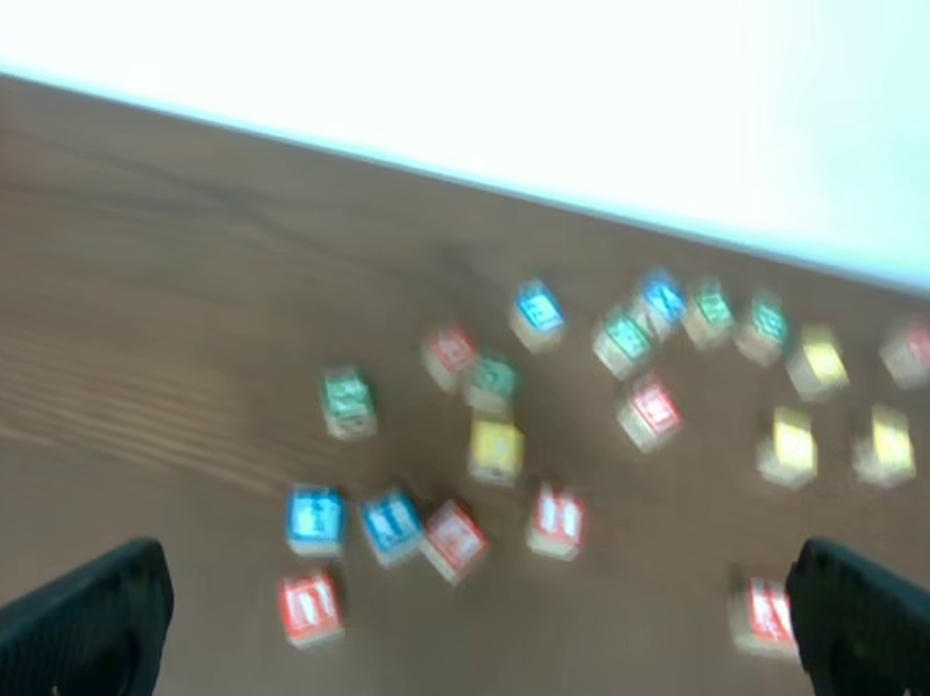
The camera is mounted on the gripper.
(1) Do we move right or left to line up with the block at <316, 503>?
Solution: Left.
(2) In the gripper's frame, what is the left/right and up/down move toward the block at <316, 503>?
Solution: 10.1 centimetres left; 19.4 centimetres down.
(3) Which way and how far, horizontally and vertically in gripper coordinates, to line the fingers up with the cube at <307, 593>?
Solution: 9.9 centimetres left; 22.3 centimetres down.
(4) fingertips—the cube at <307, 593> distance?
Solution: About 31.8 centimetres.
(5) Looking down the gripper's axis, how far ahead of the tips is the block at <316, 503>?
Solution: About 25.1 centimetres.
